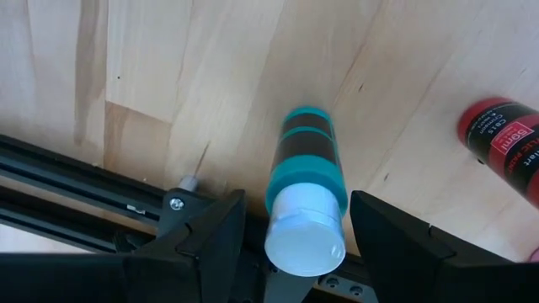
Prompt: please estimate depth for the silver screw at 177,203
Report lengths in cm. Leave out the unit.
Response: 18.4

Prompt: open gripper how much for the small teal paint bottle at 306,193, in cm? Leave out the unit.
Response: 3.0

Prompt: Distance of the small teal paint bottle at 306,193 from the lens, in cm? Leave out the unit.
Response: 9.6

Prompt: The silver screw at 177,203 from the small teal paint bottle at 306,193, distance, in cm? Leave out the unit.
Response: 11.8

